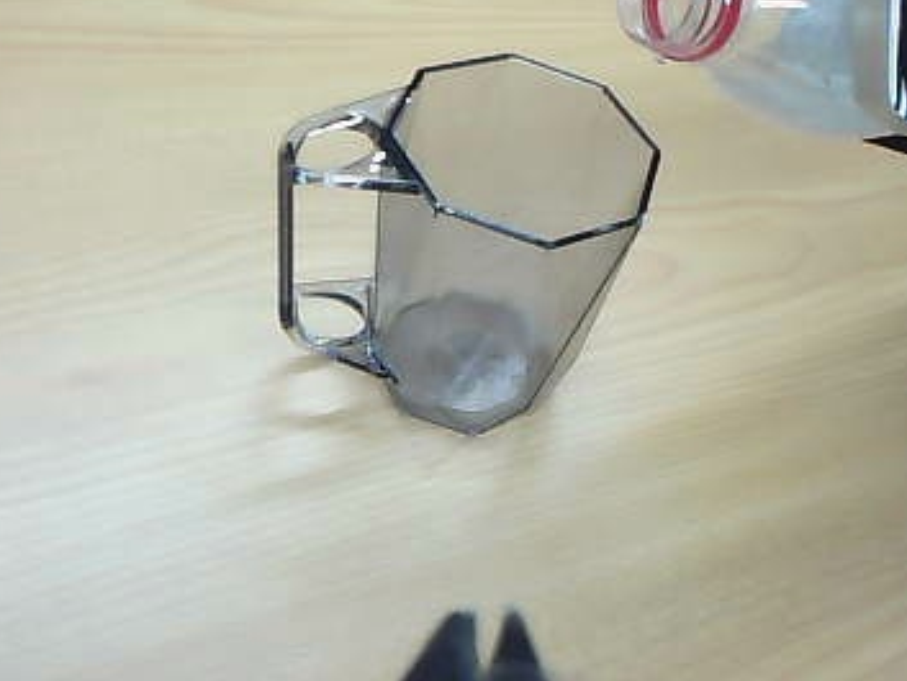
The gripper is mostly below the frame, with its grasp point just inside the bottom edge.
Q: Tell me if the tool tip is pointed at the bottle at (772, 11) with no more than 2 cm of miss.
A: no
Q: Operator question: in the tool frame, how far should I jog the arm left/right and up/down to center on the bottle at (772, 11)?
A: right by 53 mm, down by 28 mm
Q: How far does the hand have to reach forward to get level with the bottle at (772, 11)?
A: approx. 229 mm
